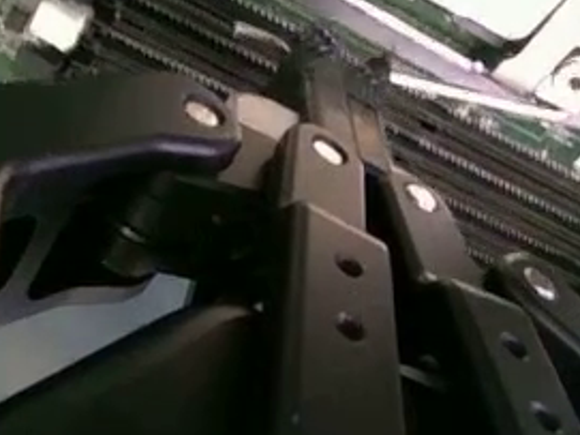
Query: Depth check: is the spot at (332, 418) in front of the spot at (388, 86) from the camera's point of view? (yes/no)
Result: yes
Query: Please tell me the depth of the spot at (345, 247) as seen from the camera. Round it. Use a full sentence.
Result: The depth at the spot at (345, 247) is 4 inches.
Query: What depth does the camera see the spot at (474, 322) at? Round it. Use a full sentence.
Result: As far as I can tell, the spot at (474, 322) is 4 inches from the camera.
Query: Please tell me whether the spot at (129, 108) or the spot at (439, 76) is farther from the camera. Use a full sentence.
Result: Out of the spot at (129, 108) and the spot at (439, 76), the one further from the camera is the spot at (439, 76).
Query: In this picture, how far from the camera is the spot at (135, 82)? Round it. Use a full sentence.
Result: The depth of the spot at (135, 82) is 4 inches.
Query: Between the spot at (135, 82) and the spot at (332, 418), how far is it? Round it. Use a full sentence.
Result: The distance separating the spot at (332, 418) and the spot at (135, 82) is roughly 2 inches.
Query: What distance separates the spot at (388, 86) from the spot at (345, 247)? Round it. Use a full sentence.
Result: The spot at (345, 247) lies at a distance from the spot at (388, 86) of about 3 inches.
Query: Measure the straight-line distance from the spot at (474, 322) to the spot at (439, 76). Round it. Use a full sentence.
Result: The real-world distance between the spot at (474, 322) and the spot at (439, 76) is approximately 3 inches.
